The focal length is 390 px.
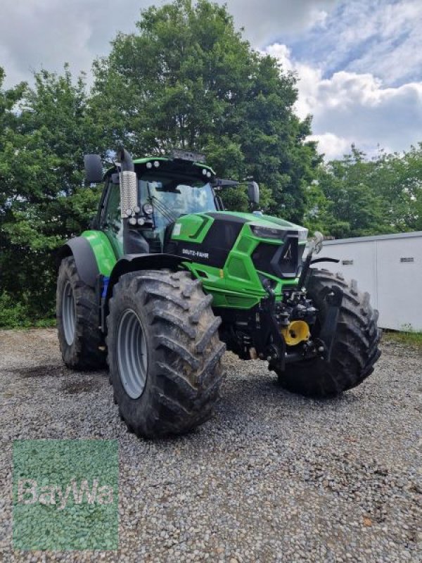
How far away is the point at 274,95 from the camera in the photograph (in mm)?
12680

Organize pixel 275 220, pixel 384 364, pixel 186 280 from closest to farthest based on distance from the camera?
pixel 186 280 < pixel 275 220 < pixel 384 364

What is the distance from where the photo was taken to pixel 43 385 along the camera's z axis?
174 inches

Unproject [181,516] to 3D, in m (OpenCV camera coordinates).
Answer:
(-0.15, 1.24, 2.07)

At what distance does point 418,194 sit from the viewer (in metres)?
26.4

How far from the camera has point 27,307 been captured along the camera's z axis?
10.5 metres

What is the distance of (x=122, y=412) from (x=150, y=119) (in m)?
11.4

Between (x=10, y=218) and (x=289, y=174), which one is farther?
(x=289, y=174)

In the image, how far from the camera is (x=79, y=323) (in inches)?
181

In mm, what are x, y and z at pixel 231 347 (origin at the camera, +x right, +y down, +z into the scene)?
(191, 606, 3598)

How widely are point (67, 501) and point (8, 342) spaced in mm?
6351

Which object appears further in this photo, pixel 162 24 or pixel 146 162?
pixel 162 24

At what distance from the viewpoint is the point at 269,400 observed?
381cm

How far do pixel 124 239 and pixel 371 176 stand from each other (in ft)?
91.9

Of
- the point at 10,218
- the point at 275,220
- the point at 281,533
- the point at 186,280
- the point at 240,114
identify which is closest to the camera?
the point at 281,533

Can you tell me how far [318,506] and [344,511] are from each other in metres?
0.14

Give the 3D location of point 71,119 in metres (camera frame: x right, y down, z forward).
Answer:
(-4.05, -4.69, 11.34)

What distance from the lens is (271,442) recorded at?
9.43 ft

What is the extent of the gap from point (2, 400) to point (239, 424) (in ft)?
7.97

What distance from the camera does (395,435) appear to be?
3047 millimetres

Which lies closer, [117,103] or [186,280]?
[186,280]

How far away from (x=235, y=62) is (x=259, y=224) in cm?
1185

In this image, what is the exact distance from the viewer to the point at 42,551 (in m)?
1.83
